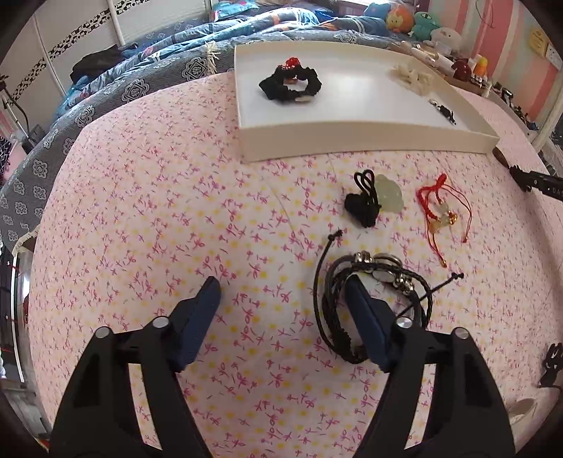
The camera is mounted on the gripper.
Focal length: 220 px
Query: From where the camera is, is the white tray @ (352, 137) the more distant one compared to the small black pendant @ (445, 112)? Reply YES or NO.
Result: NO
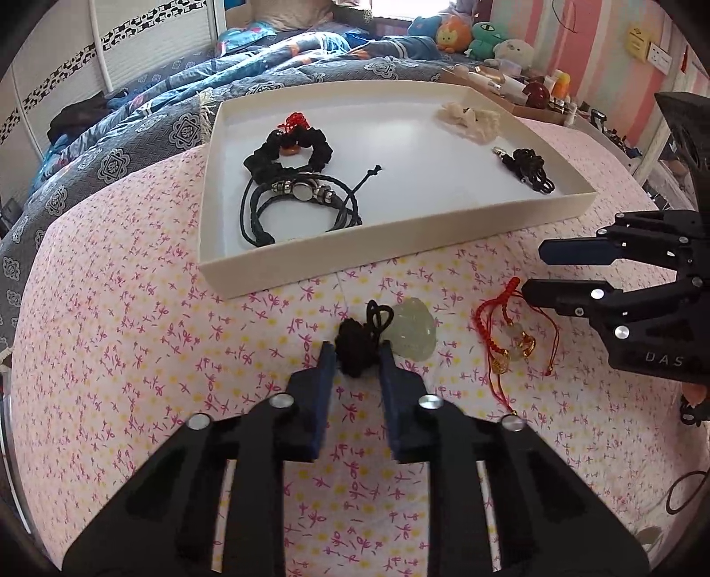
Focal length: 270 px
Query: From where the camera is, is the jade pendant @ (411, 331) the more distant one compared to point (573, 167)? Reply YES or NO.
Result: NO
